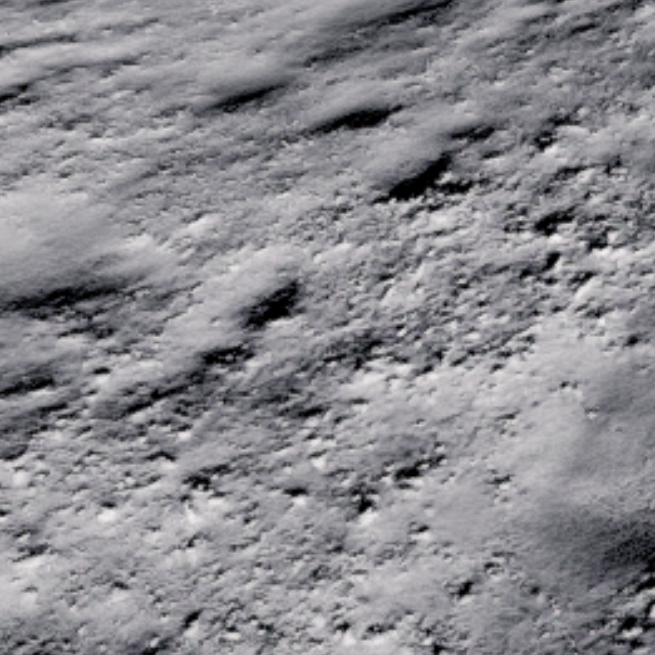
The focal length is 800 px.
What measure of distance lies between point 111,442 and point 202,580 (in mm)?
1042

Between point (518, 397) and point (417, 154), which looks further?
point (417, 154)

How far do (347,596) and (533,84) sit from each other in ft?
13.6

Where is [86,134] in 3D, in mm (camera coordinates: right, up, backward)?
(-1808, 1458, -6845)

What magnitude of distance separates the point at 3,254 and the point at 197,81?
7.92ft

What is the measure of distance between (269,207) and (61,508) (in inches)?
93.4

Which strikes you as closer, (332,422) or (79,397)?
(332,422)

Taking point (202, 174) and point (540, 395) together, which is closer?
point (540, 395)

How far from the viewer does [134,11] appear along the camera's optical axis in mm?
8651

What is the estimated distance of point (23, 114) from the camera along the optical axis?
728cm

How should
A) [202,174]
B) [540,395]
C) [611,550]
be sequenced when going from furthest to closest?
[202,174]
[540,395]
[611,550]

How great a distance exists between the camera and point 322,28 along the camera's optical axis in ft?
25.2

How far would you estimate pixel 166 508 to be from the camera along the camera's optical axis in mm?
3859

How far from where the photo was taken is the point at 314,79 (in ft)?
22.5

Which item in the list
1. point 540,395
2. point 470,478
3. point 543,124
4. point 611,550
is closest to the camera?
point 611,550

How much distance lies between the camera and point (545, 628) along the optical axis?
2.99 meters

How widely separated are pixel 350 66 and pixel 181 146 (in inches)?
61.6

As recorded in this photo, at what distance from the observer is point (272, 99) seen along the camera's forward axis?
674 centimetres

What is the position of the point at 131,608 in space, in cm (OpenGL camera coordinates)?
(-81, -121, -348)

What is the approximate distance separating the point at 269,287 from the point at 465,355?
52.3 inches

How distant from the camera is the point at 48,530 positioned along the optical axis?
3.89m

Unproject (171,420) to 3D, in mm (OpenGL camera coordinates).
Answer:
(-772, -502, -4296)

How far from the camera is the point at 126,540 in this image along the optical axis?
3.76m
